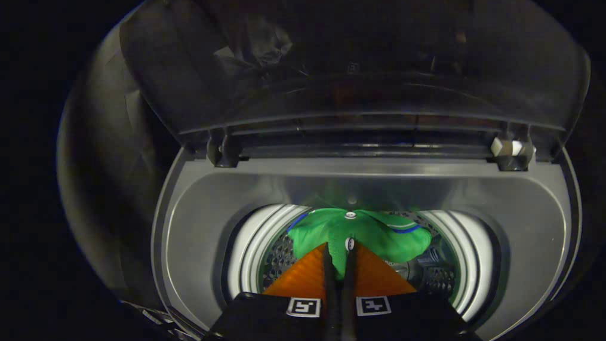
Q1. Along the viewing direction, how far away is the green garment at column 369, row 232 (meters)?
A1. 0.140 meters

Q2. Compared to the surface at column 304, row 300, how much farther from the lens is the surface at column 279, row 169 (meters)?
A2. 0.059 meters

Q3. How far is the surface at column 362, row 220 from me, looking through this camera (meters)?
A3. 0.149 meters

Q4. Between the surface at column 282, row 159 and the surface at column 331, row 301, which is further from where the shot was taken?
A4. the surface at column 282, row 159

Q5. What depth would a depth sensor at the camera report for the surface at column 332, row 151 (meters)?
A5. 0.127 meters

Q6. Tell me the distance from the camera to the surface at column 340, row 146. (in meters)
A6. 0.126 meters

